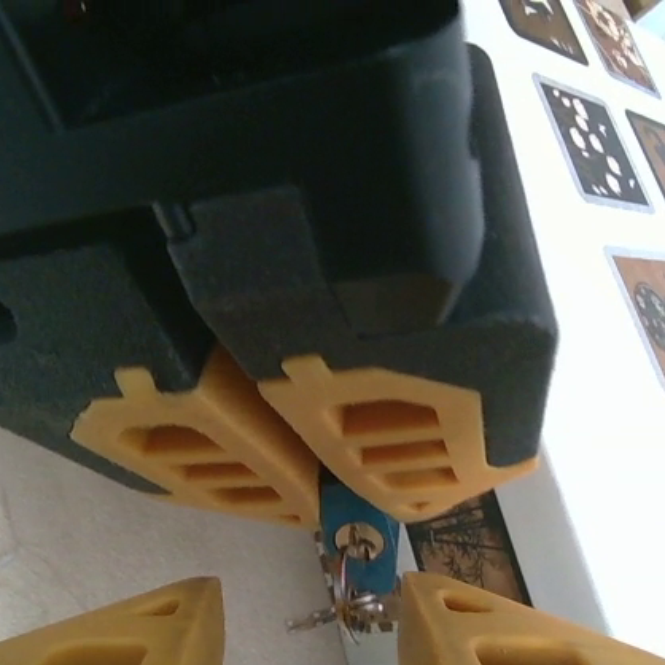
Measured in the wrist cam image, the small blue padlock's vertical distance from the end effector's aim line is 1.1 centimeters up.
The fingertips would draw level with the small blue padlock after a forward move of 0.9 centimeters.
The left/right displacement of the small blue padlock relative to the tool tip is 0.4 centimeters right.
